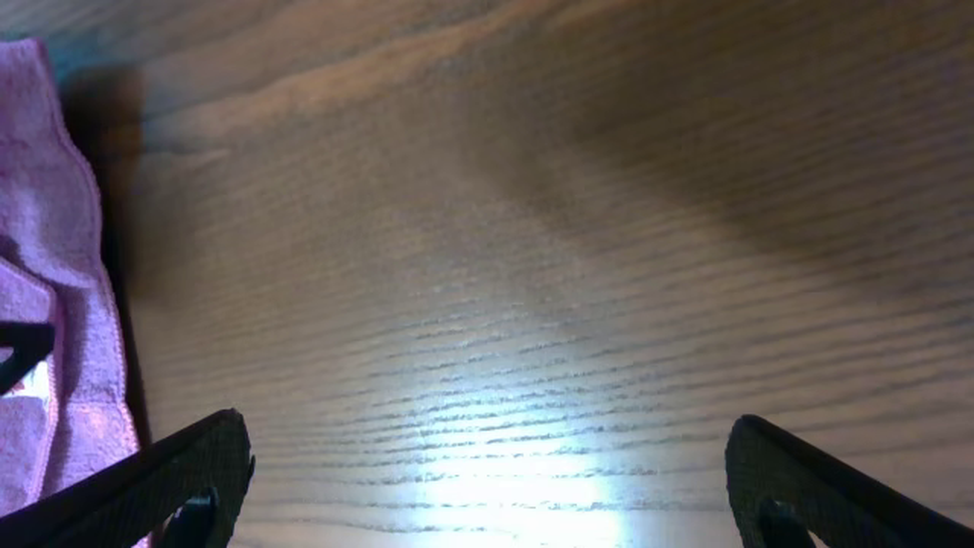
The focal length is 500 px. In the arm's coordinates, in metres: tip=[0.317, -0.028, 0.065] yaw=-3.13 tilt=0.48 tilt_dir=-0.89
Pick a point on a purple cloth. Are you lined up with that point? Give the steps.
Purple cloth: pixel (66, 423)
Spot straight below the gripper: (553, 360)
Error right in the picture ≈ -0.243 m
Error up in the picture ≈ -0.050 m
Picture right, in the arm's axes = (cos(yaw), sin(yaw)) = (cos(-3.13), sin(-3.13)) = (-1.000, -0.012)
Picture up, in the arm's axes = (-sin(yaw), cos(yaw)) = (0.012, -1.000)
Move = error right · picture right + error up · picture up = -0.243 · (-1.000, -0.012) + (-0.050) · (0.012, -1.000) = (0.242, 0.053) m
New position = tip + move = (0.317, -0.028) + (0.242, 0.053) = (0.559, 0.025) m
Distance to move = √(0.242² + 0.053²) = 0.248 m
Lined up (within 0.02 m)? 0.248 ≥ 0.02, so no
